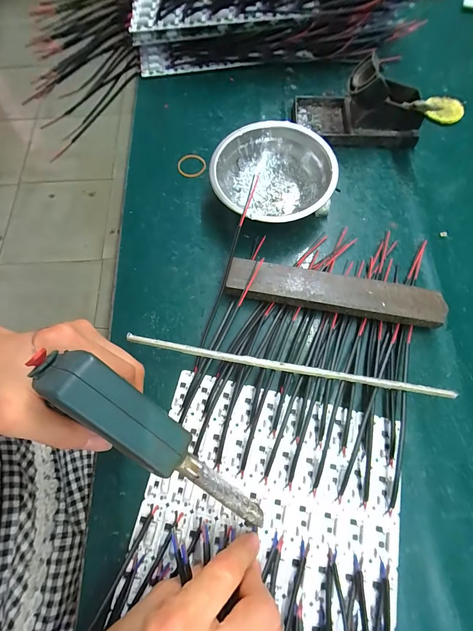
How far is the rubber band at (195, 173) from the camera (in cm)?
36.2
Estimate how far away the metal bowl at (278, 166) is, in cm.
32.2
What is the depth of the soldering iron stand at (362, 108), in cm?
35.7
